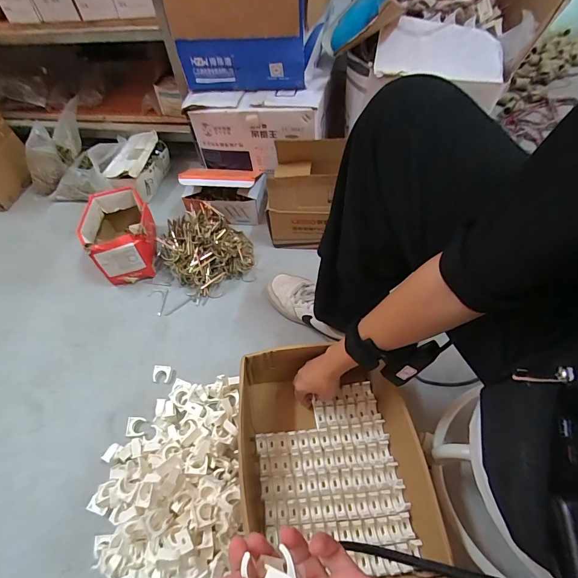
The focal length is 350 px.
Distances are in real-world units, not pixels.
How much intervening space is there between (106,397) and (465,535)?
0.604m

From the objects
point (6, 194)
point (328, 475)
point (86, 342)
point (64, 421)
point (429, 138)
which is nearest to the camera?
point (429, 138)

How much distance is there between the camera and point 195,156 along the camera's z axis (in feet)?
3.396

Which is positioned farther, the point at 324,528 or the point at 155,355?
the point at 155,355

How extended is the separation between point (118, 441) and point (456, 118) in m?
0.655

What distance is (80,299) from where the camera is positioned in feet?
2.462

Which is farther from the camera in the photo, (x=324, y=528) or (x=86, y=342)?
(x=86, y=342)

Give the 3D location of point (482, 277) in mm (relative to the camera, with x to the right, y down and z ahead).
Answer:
(158, -8, 303)

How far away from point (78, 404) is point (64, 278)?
0.331 metres

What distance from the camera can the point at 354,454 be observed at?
0.548 m

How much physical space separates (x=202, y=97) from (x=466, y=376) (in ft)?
2.591

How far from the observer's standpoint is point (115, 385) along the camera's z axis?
25.00 inches

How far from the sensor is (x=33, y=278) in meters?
0.791

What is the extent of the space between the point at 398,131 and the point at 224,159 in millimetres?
599

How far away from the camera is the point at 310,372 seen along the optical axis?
1.687 ft

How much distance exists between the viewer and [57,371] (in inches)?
25.49

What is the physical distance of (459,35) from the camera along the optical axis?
684 mm

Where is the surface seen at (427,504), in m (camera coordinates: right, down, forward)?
(0.187, 0.294, 0.479)

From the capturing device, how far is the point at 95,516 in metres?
0.500

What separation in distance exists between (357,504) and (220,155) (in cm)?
77.8

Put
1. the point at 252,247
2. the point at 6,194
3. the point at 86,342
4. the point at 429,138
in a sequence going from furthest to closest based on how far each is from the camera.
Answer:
1. the point at 6,194
2. the point at 252,247
3. the point at 86,342
4. the point at 429,138

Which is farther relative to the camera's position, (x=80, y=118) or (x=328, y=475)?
(x=80, y=118)

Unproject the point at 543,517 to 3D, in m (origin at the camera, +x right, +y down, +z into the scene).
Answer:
(0.170, 0.154, 0.243)
